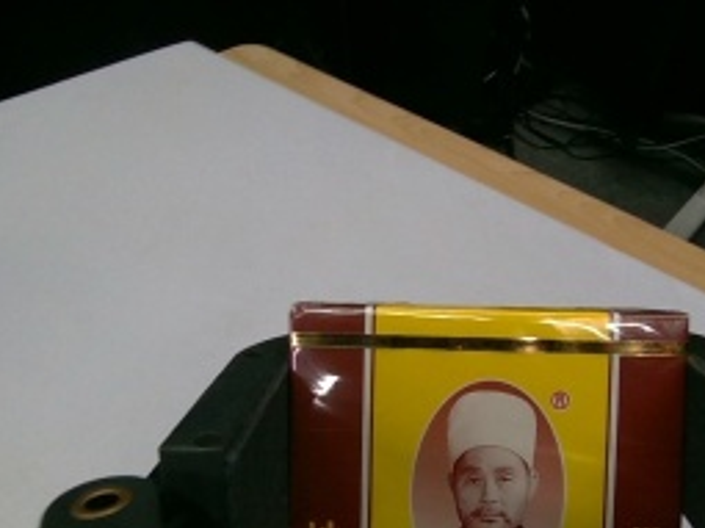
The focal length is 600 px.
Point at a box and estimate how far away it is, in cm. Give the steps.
Location: (485, 435)
Endpoints: (291, 482), (678, 489)
Apparent size = √((678 − 291)² + (489 − 482)²) = 387 px
Real size ≈ 5.0 cm
Depth = focal length × real size / apparent size = 600 × 5.0 / 387 = 7.8 cm
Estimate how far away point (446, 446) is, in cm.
7.7
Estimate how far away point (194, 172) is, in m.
0.40
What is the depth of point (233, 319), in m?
0.32
